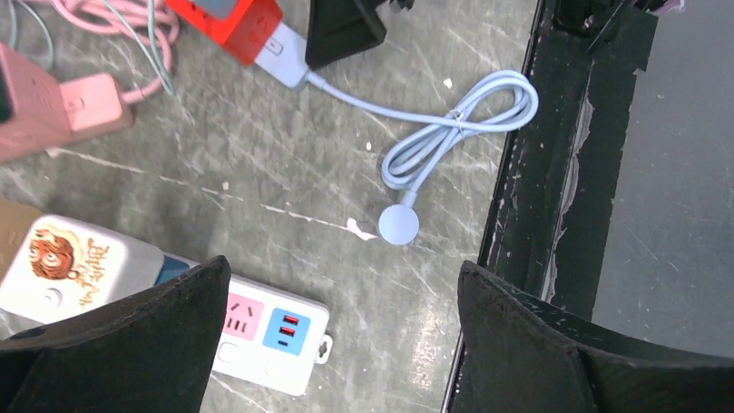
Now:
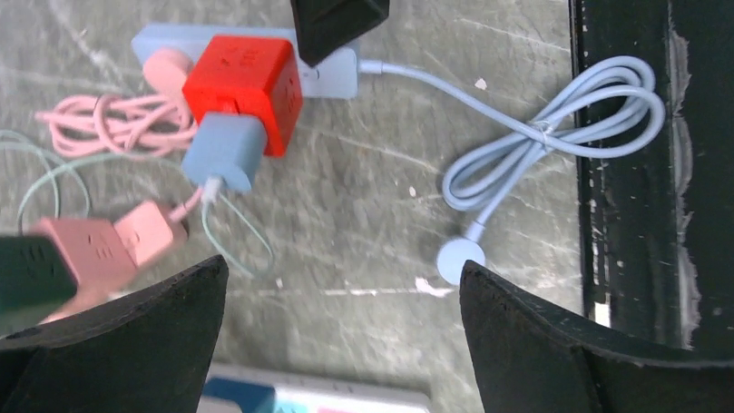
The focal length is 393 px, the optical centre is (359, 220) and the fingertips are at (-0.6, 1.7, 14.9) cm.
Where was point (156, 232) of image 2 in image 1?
[104, 106]
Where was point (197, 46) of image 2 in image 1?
out of view
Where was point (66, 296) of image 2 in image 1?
out of view
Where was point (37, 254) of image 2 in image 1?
out of view
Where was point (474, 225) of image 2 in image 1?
[408, 193]
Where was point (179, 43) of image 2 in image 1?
out of view
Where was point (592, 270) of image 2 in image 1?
[487, 253]
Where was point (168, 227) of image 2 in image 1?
[119, 105]
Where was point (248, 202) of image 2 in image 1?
[221, 106]
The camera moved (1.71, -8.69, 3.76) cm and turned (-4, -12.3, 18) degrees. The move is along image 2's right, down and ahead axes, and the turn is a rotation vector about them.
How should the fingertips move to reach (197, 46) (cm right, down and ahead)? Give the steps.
Same point in image 1: out of view, so can't triangulate
Estimated depth ≈ 30.0 cm
Right of the camera ≈ -12.5 cm
Down from the camera ≈ -13.4 cm
Offset = (right, down, depth) - fingertips = (-12.5, -13.4, 30.0) - (-0.6, 1.7, 14.9) = (-11.9, -15.1, 15.1) cm
Between the fingers? no
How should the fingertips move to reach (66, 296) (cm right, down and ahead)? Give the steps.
Same point in image 1: out of view, so can't triangulate
Estimated depth ≈ 28.7 cm
Right of the camera ≈ -21.7 cm
Down from the camera ≈ 5.6 cm
Offset = (right, down, depth) - fingertips = (-21.7, 5.6, 28.7) - (-0.6, 1.7, 14.9) = (-21.1, 3.9, 13.8) cm
Between the fingers? no
